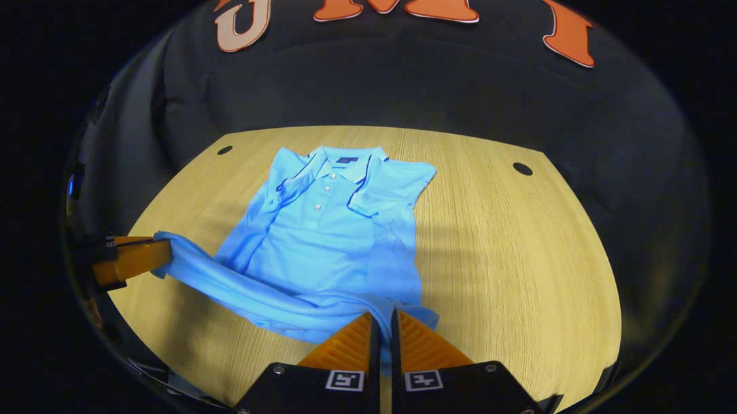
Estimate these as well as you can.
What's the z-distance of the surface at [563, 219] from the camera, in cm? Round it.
About 28 centimetres
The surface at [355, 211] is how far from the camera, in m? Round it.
About 0.31 metres
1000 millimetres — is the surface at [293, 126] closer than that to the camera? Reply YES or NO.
YES
